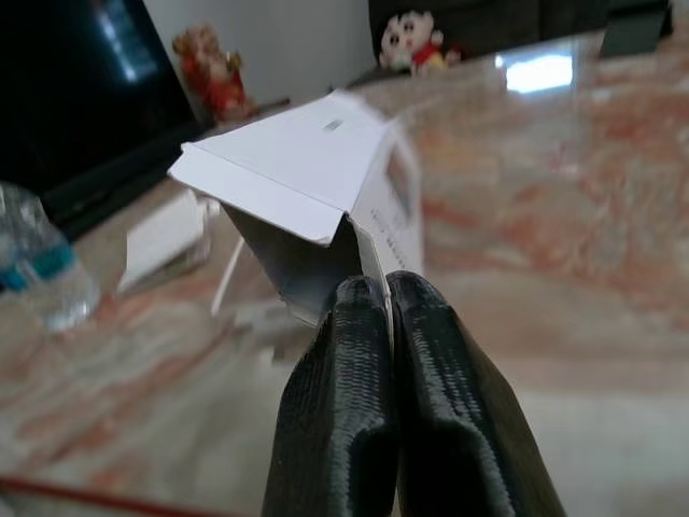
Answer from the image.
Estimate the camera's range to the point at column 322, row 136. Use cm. 18.4 centimeters
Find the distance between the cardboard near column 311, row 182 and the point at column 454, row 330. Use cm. 7.7 centimeters
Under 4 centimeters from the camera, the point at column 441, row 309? no
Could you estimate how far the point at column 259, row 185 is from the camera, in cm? 12.2 centimeters
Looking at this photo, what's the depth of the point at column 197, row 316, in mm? 310 millimeters
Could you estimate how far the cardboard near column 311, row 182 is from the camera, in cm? 13.3 centimeters
